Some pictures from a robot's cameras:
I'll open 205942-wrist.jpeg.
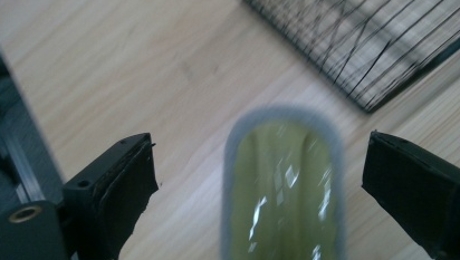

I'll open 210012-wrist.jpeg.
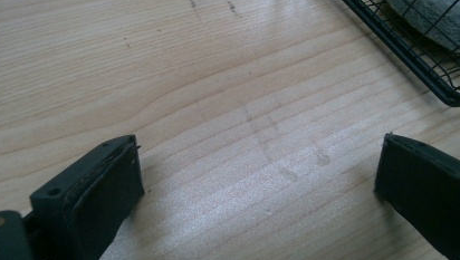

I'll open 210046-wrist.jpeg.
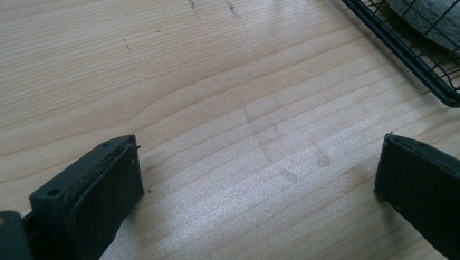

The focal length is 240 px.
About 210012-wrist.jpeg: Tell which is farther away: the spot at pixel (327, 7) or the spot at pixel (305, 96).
The spot at pixel (327, 7).

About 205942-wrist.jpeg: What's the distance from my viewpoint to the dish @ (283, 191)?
6 in.

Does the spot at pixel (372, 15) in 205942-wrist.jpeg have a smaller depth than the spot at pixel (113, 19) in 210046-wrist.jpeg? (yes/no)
No.

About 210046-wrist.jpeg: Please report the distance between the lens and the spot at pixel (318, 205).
4 in.

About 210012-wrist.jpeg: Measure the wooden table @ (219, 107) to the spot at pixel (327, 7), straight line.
4 in.

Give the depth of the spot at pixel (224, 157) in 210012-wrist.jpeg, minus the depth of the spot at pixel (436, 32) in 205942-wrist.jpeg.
-3 in.

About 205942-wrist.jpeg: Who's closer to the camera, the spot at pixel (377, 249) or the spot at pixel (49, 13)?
The spot at pixel (377, 249).

